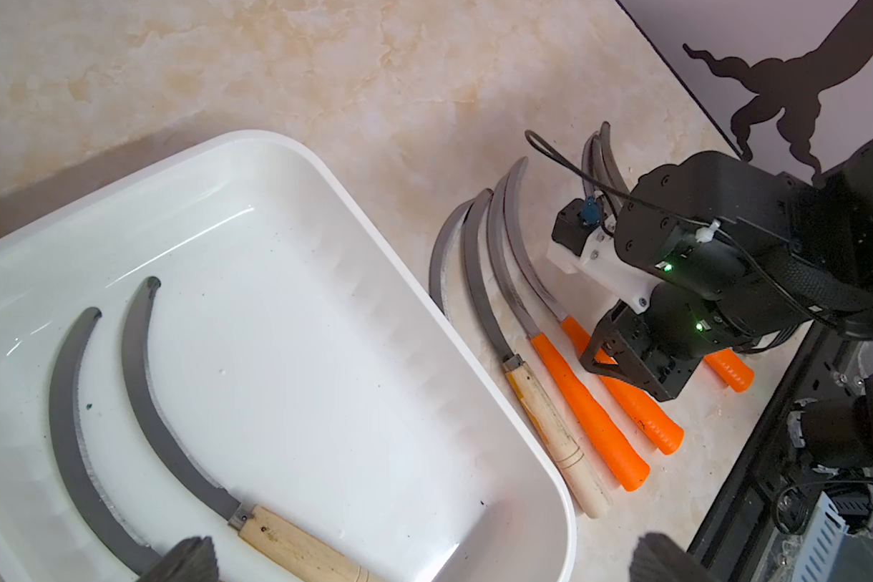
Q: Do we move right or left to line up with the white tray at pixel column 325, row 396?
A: left
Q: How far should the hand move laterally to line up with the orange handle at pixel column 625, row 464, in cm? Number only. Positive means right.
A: 17.5
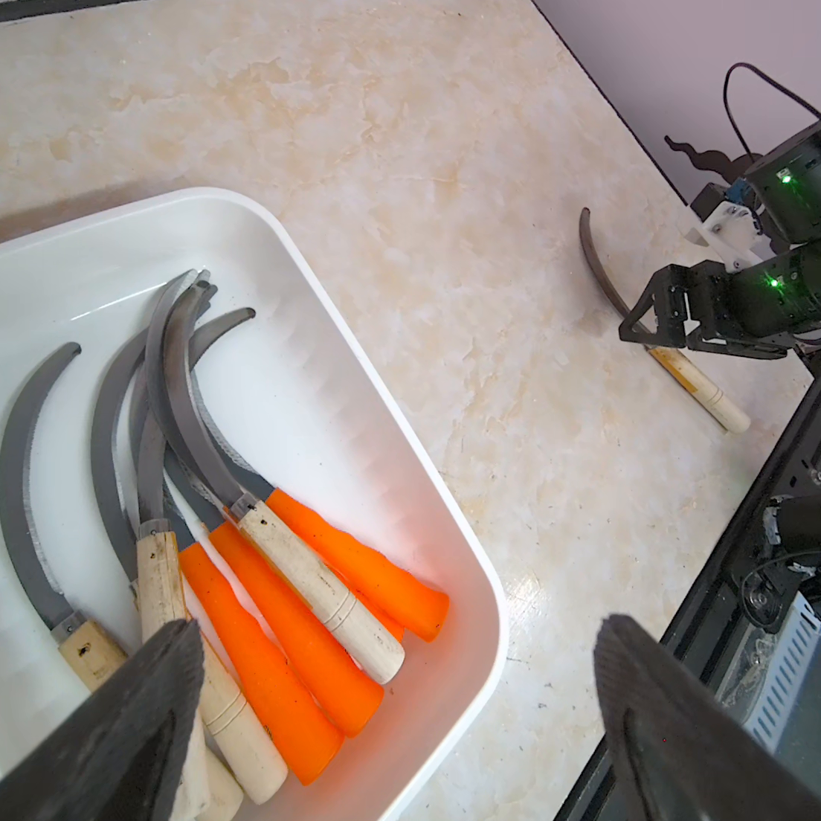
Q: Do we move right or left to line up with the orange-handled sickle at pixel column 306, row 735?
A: left
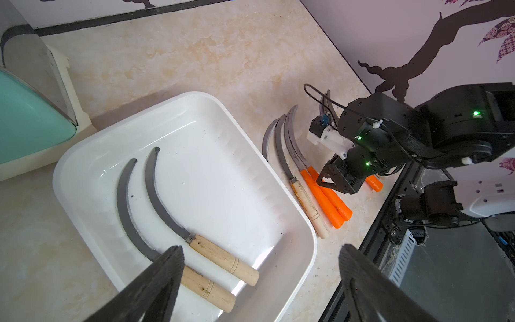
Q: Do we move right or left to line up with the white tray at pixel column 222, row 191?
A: left
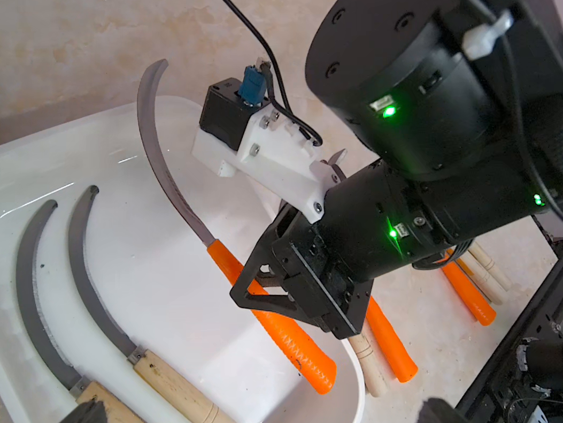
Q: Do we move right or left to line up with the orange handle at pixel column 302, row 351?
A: right
